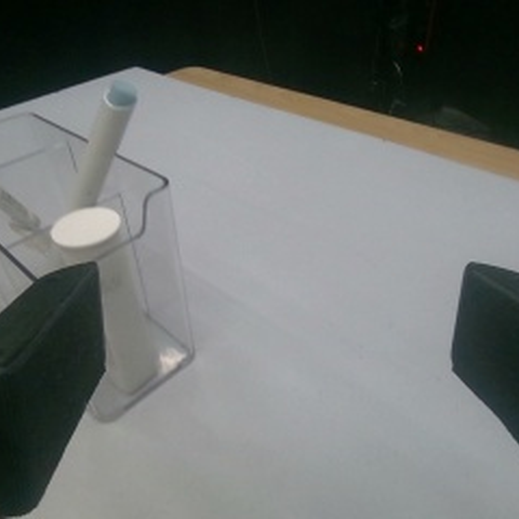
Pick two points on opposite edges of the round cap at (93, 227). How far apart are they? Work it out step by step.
Physical size ≈ 2.7 cm
Edges: (50, 235), (121, 223)
Apparent size = sqrt((121 - 50)^2 + (235 - 223)^2) = 72 px
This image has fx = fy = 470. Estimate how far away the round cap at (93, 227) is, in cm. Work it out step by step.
Distance = focal length * physical size / apparent size = 470 * 2.7 / 72 = 17.6 cm
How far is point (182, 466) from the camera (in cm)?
19.7
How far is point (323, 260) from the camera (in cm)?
30.2
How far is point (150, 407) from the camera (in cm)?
22.1
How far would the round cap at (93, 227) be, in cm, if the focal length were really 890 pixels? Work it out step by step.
Distance = focal length * physical size / apparent size = 890 * 2.7 / 72 = 33.4 cm
